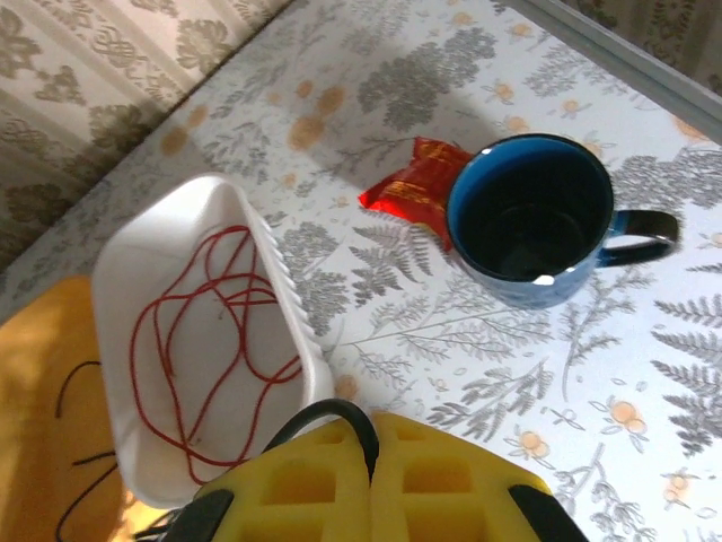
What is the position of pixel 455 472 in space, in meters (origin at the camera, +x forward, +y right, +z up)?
(0.071, 0.015, -0.033)

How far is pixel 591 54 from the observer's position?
349 millimetres

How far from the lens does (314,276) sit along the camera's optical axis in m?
0.380

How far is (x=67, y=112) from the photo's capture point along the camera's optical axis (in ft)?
1.584

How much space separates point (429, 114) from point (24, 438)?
0.482 m

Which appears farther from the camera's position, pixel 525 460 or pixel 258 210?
pixel 258 210

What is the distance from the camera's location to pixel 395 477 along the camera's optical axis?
67 millimetres

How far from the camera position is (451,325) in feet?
1.057

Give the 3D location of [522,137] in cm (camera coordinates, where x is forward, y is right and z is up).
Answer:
(25.2, 9.1, 7.7)

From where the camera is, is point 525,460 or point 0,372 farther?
point 0,372

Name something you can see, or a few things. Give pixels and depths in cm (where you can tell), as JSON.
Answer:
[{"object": "black strand", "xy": [350, 414]}, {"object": "blue mug", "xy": [530, 216], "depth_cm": 31.4}, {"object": "white tray", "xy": [114, 272], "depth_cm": 39.5}]

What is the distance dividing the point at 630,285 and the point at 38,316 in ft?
1.684

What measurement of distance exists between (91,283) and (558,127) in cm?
40.8

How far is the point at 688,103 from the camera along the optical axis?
31.5cm

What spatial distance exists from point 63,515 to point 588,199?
19.83 inches

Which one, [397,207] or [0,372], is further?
[0,372]

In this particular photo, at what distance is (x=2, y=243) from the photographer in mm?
552

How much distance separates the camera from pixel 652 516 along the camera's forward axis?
246 millimetres
